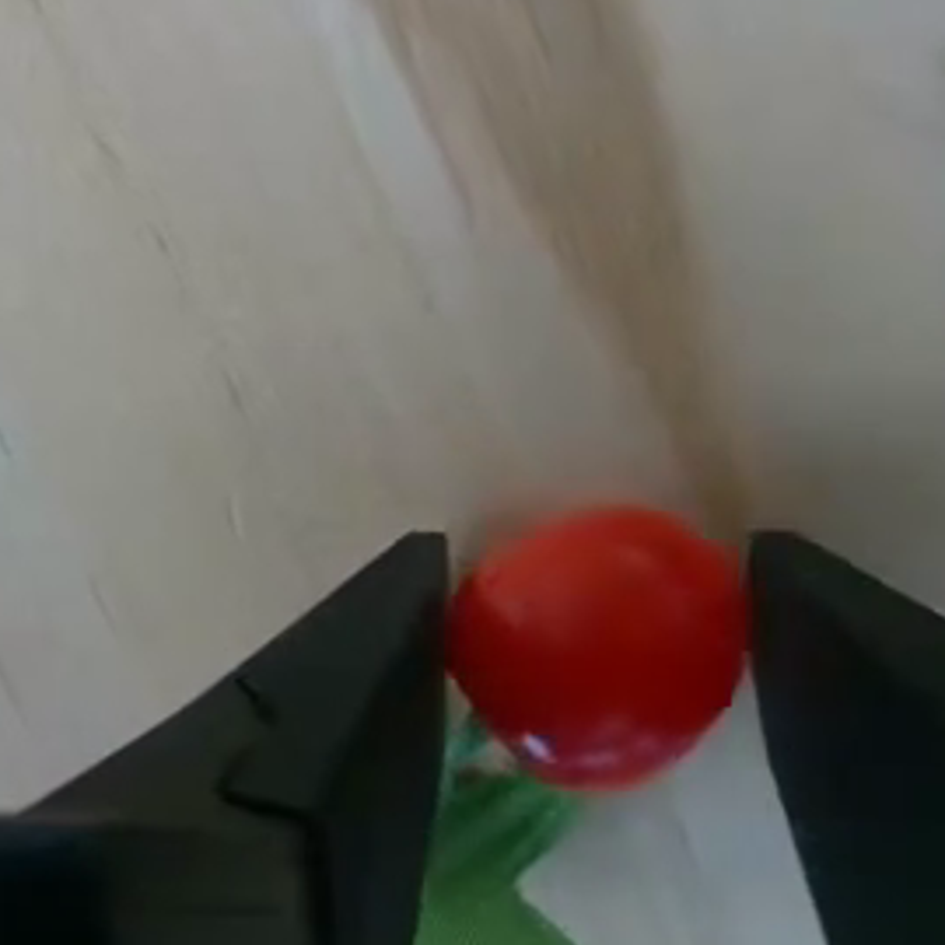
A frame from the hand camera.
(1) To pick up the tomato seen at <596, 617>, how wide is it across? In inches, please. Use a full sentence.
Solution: In reality, the tomato seen at <596, 617> is 1.0 inches wide.
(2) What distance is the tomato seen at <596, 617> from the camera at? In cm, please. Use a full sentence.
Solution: Relative to the camera, the tomato seen at <596, 617> sits at a depth of 9.4 centimetres.
